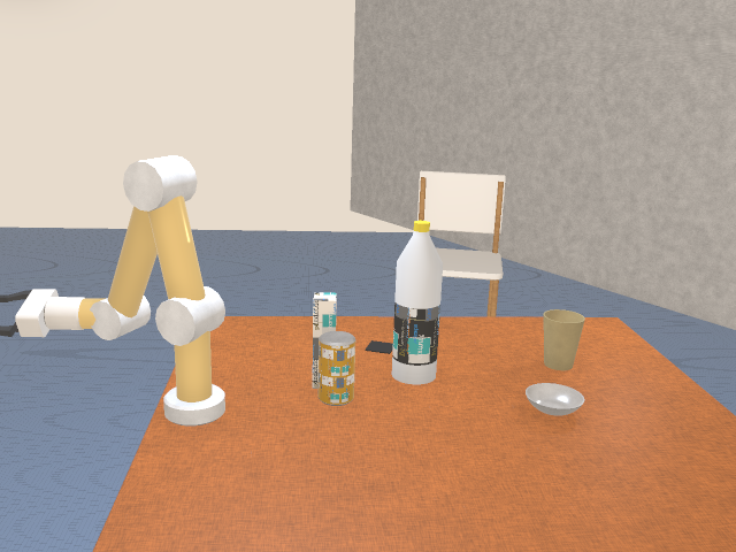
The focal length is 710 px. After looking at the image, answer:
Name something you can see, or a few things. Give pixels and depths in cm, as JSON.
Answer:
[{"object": "cup", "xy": [561, 338], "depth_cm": 143.8}, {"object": "can", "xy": [336, 368], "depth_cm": 125.8}, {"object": "bowl", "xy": [554, 398], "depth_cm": 132.5}, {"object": "bottle", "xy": [416, 308], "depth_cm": 133.6}]

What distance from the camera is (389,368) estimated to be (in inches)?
57.03

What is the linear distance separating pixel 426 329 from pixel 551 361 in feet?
0.989

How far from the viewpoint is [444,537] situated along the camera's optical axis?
3.068 ft

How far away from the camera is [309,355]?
1.498 metres

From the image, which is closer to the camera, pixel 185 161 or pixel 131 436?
pixel 185 161

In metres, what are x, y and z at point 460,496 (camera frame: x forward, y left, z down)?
(1.026, -0.133, 0.317)

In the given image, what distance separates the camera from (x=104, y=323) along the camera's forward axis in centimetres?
136.2

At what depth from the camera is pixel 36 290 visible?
1410mm

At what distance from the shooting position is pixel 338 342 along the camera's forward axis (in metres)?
1.252

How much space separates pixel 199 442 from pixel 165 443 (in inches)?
2.13

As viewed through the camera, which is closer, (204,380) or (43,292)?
(204,380)

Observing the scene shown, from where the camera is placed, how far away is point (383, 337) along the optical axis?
161.2 cm

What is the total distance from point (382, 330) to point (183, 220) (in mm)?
643

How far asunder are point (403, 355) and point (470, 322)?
0.399m

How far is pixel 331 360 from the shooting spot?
1.254 metres

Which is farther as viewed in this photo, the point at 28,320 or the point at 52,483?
the point at 52,483

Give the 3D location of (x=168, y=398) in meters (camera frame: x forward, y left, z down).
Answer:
(1.215, 0.340, 0.209)
